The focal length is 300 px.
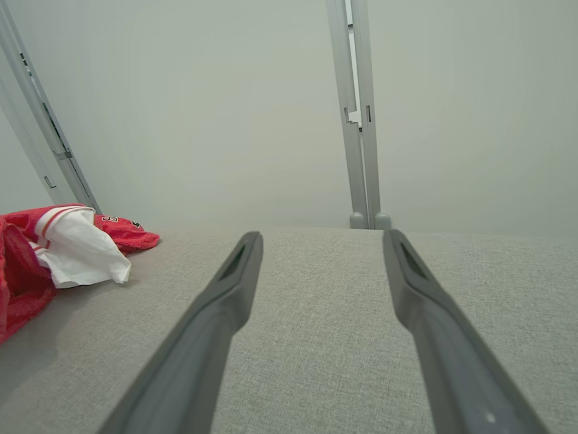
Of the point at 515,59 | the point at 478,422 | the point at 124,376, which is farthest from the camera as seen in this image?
the point at 515,59

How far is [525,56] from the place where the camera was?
0.50 metres

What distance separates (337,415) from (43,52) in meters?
1.30

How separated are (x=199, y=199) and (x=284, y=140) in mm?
371

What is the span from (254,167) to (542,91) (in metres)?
0.66

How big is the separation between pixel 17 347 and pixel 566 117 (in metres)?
0.91

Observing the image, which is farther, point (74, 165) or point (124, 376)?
point (74, 165)

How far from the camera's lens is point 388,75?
61.1 centimetres

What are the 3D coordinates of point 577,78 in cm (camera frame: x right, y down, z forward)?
(51.0, -24.7, 48.0)

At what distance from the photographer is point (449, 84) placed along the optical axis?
0.57 meters

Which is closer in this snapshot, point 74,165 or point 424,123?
point 424,123

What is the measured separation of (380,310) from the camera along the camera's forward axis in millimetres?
281

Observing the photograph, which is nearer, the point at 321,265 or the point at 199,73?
the point at 321,265

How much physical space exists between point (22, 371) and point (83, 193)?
1.03 metres

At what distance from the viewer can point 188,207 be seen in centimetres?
102.7

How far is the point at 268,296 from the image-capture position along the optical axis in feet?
1.10

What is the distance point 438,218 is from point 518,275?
1.419 feet

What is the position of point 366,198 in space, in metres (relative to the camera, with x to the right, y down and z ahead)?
(0.198, -0.048, 0.759)

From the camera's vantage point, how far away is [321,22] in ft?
2.04

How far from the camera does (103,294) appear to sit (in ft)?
1.36

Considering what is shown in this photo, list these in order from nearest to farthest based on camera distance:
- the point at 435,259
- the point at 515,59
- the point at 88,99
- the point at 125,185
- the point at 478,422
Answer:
the point at 478,422 → the point at 435,259 → the point at 515,59 → the point at 88,99 → the point at 125,185

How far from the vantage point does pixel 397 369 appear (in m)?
0.22

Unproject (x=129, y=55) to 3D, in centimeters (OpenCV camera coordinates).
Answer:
(-44.0, -44.7, 85.1)
